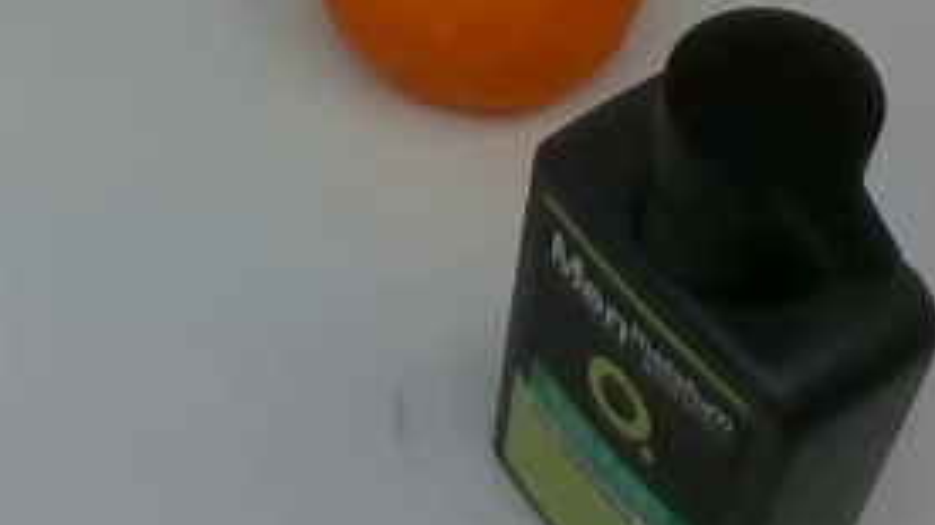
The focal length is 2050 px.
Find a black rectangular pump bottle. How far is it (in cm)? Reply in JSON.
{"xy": [723, 326], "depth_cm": 31.5}
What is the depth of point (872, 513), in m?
0.407
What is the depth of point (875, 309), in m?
0.313
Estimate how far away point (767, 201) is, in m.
0.296
